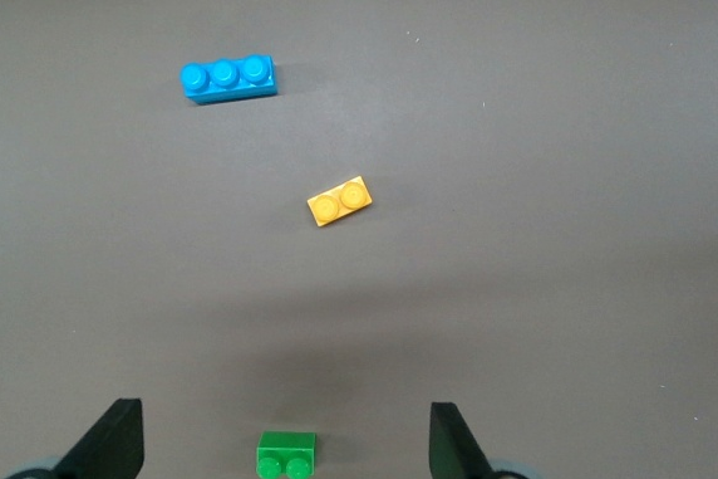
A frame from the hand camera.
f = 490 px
If you cut out the small yellow-orange plastic block at pixel column 348, row 196 and the blue brick at pixel column 225, row 79 and pasted them in a row keeping their left-to-right order, which would be leftmost, the blue brick at pixel column 225, row 79 or the small yellow-orange plastic block at pixel column 348, row 196? Answer: the blue brick
In the camera's image, would moving the blue brick at pixel column 225, row 79 straight to the left head it toward the small yellow-orange plastic block at pixel column 348, row 196? Answer: no
